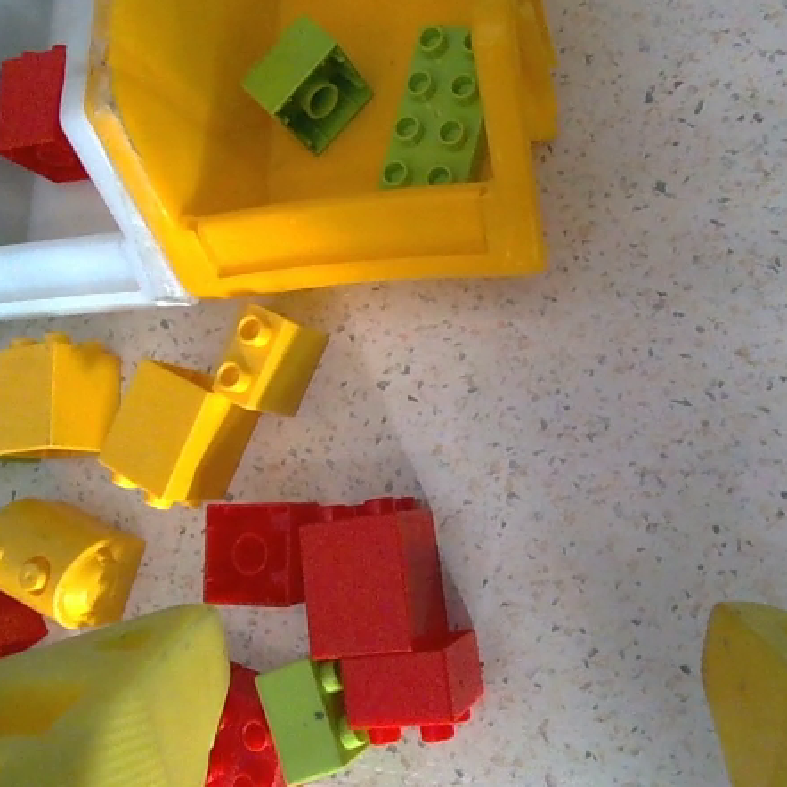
If the camera turned toward the yellow brick at x=52, y=387 and badly overshot, from which edge of the view would the yellow brick at x=52, y=387 leave, left or right? right
If the image were rotated 90 degrees counterclockwise, would the red lego at x=29, y=137 be above or below the small green brick at x=314, y=739? below
If you convert top-origin pixel y to y-up coordinates using y' = height - y, which has the smaller y', the small green brick at x=314, y=739 or the red lego at x=29, y=137? the small green brick
Suppose two copies of the red lego at x=29, y=137 slid sideways at the same speed in opposite directions. Which way, left or right, is the one that exits the photo first going? left
To approach the yellow brick at x=52, y=387, should a gripper at the image's centre head right or left in the picture? left
Treated as a south-up map, would the red lego at x=29, y=137 lie to the north of the small green brick at x=314, y=739? no
